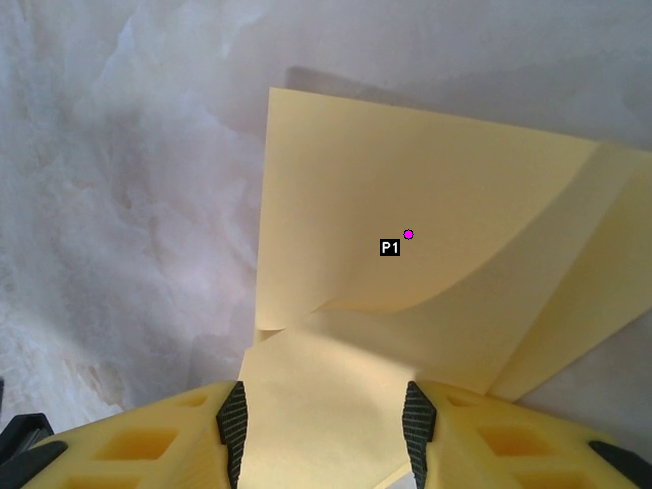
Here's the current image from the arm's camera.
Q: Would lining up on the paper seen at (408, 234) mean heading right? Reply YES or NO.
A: YES
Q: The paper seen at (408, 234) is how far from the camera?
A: around 0.085 metres
